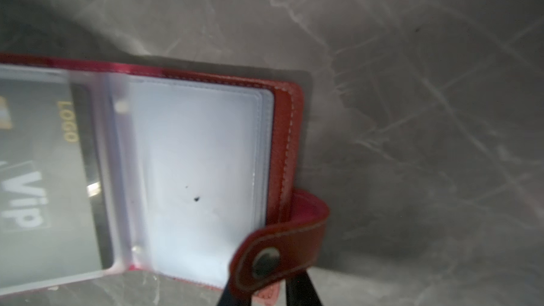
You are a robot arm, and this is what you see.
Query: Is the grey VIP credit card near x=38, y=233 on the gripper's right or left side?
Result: left
